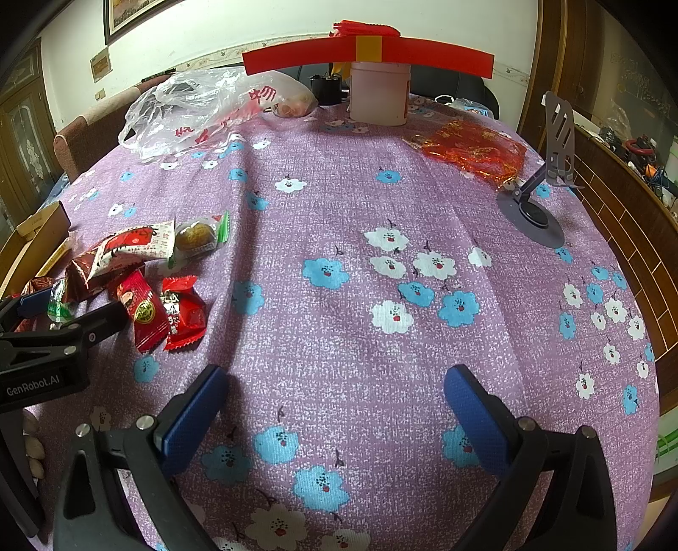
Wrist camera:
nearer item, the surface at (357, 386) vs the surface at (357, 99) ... The surface at (357, 386)
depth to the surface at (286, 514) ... 7 cm
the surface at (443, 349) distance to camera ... 12 cm
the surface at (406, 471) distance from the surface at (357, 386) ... 4 cm
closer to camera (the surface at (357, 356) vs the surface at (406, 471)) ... The surface at (406, 471)
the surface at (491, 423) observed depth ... 6 cm
